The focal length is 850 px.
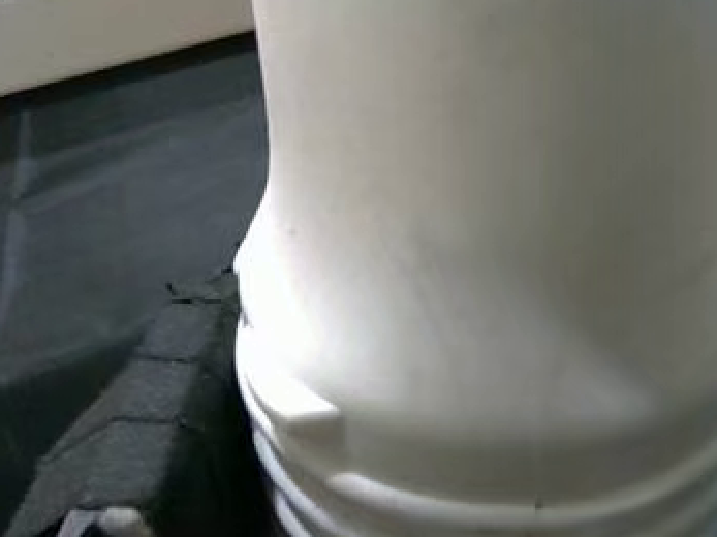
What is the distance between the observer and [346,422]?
6.3 centimetres

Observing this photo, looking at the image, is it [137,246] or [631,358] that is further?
[137,246]

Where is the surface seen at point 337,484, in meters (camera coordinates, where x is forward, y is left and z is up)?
(0.065, 0.001, -0.016)

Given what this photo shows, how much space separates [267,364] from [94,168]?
152 millimetres

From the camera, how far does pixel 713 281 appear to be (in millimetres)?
60

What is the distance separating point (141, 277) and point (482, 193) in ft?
0.429

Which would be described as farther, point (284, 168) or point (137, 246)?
point (137, 246)

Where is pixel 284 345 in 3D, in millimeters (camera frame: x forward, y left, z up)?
(66, 6, -6)

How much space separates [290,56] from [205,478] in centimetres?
3.3

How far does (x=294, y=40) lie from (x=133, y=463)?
0.033 meters

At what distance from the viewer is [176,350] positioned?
0.075 m

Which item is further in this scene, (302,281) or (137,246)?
(137,246)

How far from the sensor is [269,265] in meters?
0.068

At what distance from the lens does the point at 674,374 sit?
0.059 m

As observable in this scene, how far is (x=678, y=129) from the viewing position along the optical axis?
0.178 feet

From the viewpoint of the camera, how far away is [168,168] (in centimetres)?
19.9

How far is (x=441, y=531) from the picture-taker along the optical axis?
6.3 centimetres

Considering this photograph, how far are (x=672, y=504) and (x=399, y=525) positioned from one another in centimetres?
2.0

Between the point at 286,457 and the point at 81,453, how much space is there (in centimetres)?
1.5

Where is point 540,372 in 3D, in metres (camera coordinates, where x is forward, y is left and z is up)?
(0.058, -0.013, -0.007)

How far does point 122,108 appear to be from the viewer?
8.67 inches
